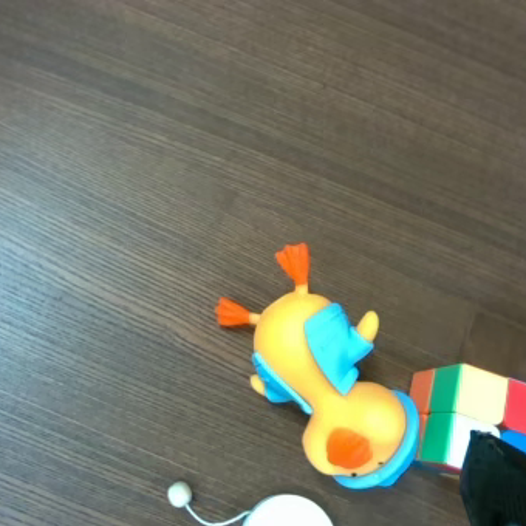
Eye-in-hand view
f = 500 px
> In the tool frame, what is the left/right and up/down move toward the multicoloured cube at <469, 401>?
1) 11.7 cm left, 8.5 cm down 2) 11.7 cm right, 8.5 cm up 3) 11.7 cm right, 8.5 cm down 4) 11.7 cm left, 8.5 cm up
3
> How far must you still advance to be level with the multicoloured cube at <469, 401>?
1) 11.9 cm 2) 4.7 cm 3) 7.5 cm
1
